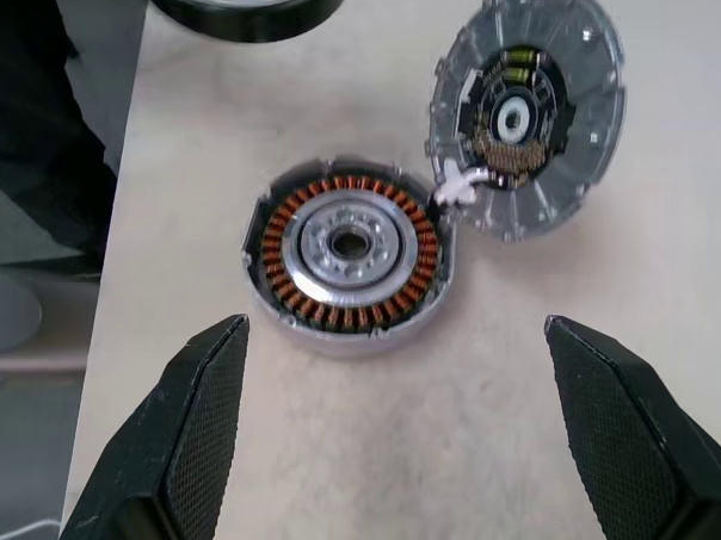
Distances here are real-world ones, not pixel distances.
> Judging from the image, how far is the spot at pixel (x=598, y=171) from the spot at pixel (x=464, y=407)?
10.0 cm
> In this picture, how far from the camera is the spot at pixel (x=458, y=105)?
18.3 cm
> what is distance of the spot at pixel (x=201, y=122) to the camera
26.6 cm
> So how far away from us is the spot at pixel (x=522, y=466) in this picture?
17.5 cm
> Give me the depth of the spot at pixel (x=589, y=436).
8.7 cm
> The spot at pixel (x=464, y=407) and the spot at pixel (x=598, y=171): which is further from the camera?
The spot at pixel (x=464, y=407)
